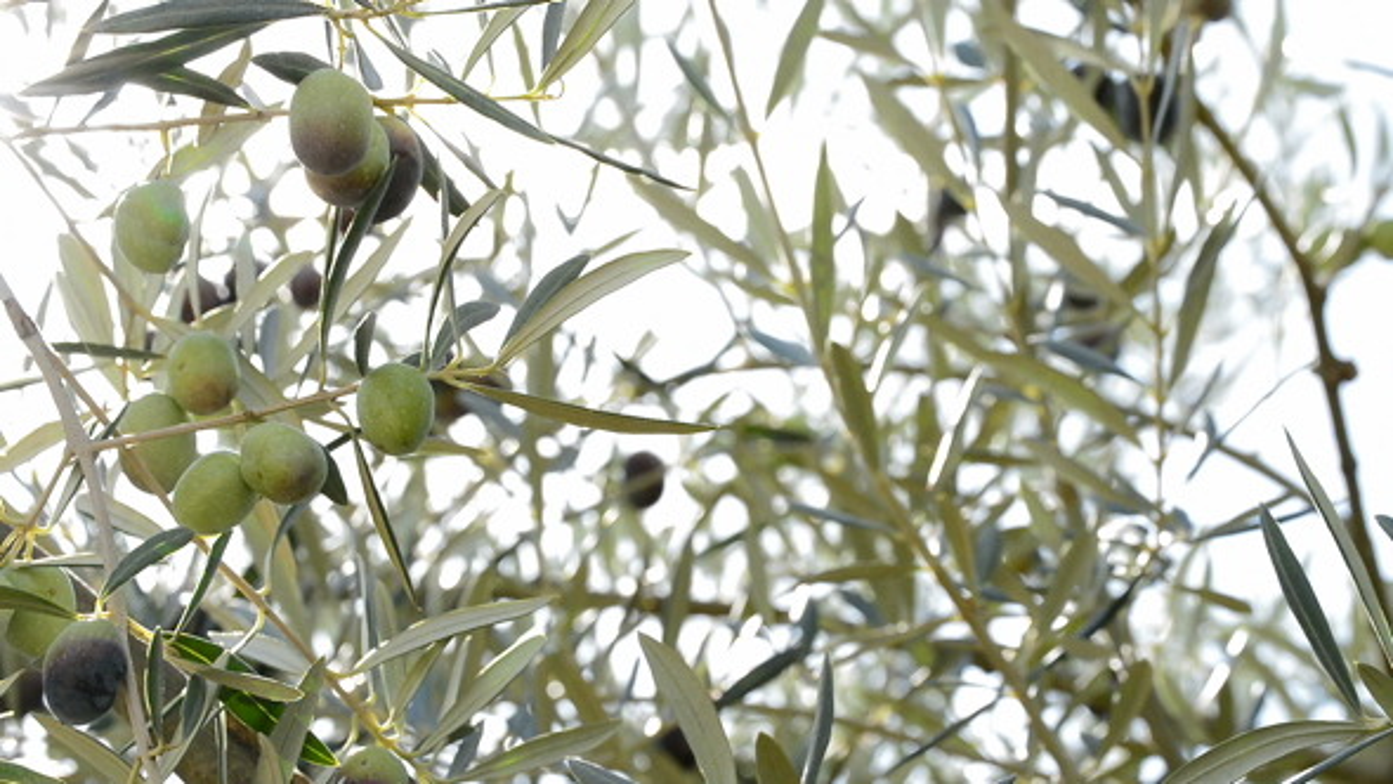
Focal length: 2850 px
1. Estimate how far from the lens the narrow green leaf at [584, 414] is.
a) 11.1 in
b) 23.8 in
b
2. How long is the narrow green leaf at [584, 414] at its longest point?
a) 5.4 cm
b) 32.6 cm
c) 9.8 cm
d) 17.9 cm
a
